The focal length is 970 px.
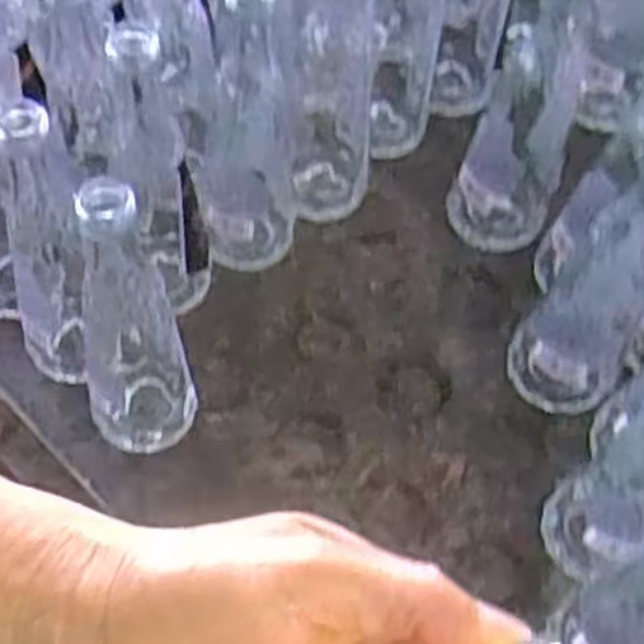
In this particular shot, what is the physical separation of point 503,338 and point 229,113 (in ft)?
0.80

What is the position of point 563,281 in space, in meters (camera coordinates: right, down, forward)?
(0.149, -0.023, 0.637)

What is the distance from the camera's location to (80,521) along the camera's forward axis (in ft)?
0.87

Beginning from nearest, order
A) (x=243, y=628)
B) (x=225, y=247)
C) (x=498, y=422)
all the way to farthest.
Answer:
(x=243, y=628) → (x=498, y=422) → (x=225, y=247)

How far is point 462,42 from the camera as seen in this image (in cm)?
84.7

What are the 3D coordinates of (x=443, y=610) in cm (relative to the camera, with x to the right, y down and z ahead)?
(3.0, 7.1, 23.7)

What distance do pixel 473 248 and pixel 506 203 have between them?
0.04 metres

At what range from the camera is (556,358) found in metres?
0.62

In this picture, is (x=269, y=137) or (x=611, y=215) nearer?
(x=611, y=215)

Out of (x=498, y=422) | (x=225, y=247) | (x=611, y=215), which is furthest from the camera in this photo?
(x=225, y=247)

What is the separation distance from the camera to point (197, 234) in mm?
649

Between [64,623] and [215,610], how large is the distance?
0.04 m

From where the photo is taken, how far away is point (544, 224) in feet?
2.36

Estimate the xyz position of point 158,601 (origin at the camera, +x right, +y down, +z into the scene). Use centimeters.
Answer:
(-4.1, 7.1, 23.6)

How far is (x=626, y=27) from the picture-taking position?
2.574 ft

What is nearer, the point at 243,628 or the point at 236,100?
the point at 243,628

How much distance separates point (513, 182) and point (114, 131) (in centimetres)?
27.5

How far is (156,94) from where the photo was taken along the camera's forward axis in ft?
2.15

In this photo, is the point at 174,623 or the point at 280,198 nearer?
the point at 174,623

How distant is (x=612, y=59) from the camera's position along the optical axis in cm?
79.4

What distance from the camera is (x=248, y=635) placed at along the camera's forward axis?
0.770ft

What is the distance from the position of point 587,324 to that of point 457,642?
1.342 ft

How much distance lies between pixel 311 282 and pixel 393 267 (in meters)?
0.06
